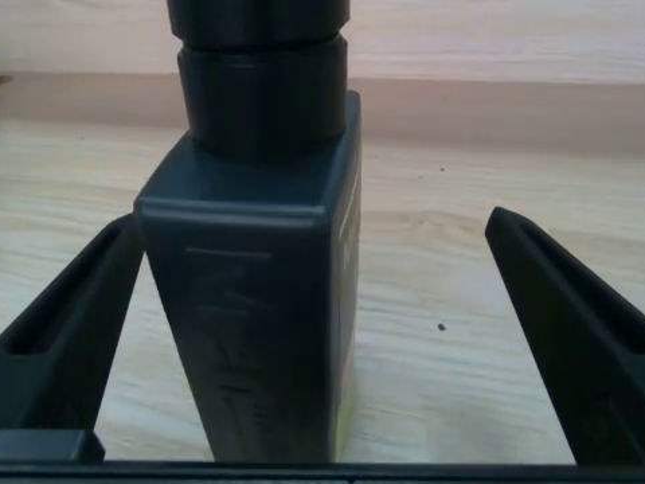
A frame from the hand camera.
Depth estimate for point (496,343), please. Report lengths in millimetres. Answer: The camera is 172 millimetres from point (496,343).
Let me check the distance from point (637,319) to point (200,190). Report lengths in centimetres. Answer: Approximately 8.2 centimetres.
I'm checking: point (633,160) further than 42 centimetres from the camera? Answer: no
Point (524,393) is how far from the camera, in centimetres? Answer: I'd say 15.6 centimetres.
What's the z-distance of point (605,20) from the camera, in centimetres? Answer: I'd say 35.0 centimetres.
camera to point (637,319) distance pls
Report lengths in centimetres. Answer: Point (637,319) sits about 8.5 centimetres away.
